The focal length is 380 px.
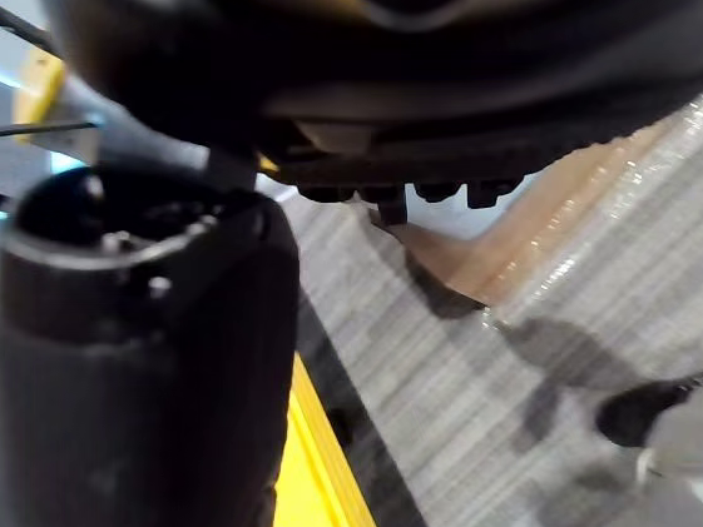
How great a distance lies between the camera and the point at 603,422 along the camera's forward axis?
0.510 m

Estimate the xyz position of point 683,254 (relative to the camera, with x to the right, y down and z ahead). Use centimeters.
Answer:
(47.0, -1.2, 50.2)

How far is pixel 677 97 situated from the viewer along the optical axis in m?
0.060

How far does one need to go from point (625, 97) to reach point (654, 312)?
600 mm

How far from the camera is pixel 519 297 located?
2.042ft

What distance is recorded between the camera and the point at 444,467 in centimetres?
62.7

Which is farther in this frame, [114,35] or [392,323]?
[392,323]

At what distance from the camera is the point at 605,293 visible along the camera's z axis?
0.546 meters

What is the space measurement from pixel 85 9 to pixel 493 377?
0.668 meters

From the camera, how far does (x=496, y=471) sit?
0.577 meters

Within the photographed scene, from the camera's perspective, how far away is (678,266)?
501mm

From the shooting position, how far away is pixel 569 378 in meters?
0.547

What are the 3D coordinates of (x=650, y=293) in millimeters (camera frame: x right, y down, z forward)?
(430, 43, 512)

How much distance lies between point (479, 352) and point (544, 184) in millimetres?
301

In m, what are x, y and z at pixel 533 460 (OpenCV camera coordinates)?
(0.275, 0.299, 0.551)

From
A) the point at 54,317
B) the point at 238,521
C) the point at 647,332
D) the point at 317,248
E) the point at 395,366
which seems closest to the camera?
the point at 54,317

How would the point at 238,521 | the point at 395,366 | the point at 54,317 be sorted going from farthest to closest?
the point at 395,366 > the point at 238,521 > the point at 54,317

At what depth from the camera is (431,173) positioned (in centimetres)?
7.7

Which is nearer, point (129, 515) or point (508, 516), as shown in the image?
point (129, 515)

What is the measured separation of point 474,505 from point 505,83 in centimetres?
69.7

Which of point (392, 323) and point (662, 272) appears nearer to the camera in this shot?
point (662, 272)

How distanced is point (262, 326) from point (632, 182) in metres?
0.698

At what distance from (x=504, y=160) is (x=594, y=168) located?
0.577m
